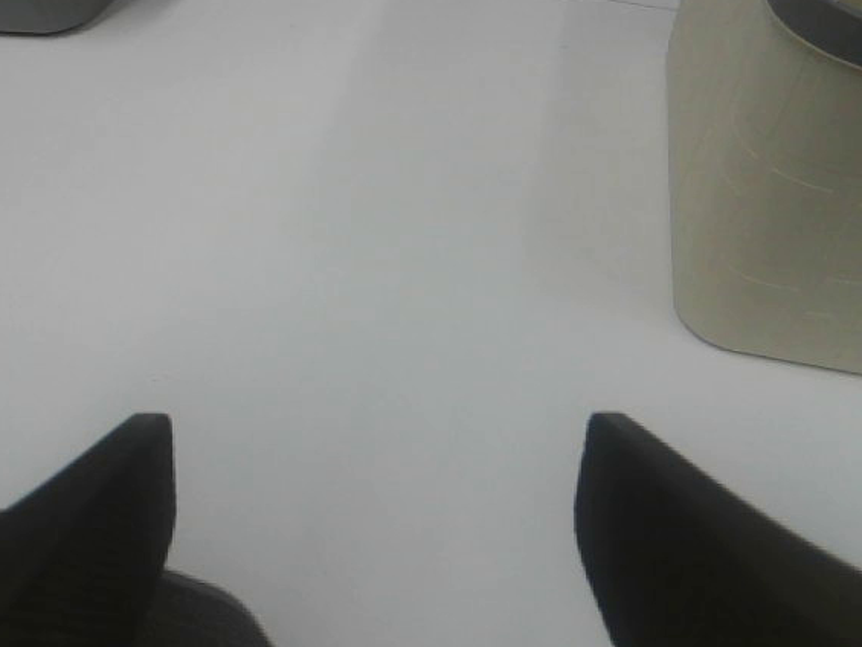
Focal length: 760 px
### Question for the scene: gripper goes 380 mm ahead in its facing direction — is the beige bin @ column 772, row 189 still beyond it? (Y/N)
N

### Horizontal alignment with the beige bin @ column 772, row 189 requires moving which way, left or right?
right

